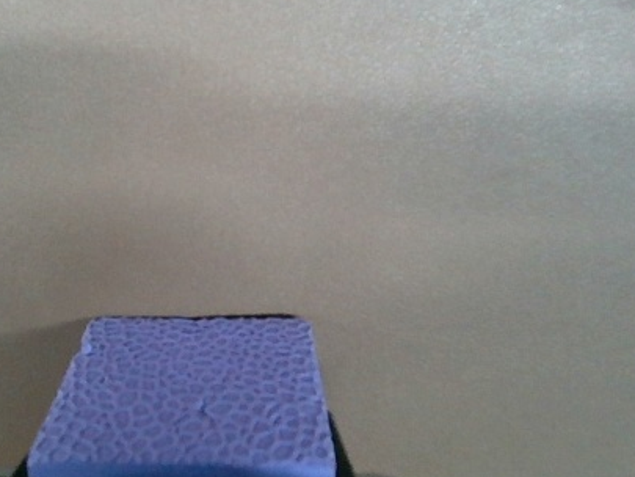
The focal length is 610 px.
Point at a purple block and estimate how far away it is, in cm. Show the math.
Location: (182, 463)
Edge pixels: (29, 457), (334, 457)
Span in the image = 334 - 29 = 305 px
Actual span ~ 5.9 cm
Distance from the camera = focal length * actual span / span in the image = 610 * 5.9 / 305 = 11.8 cm
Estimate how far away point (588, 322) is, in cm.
17.4
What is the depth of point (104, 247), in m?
0.159
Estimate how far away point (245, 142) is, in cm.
15.3
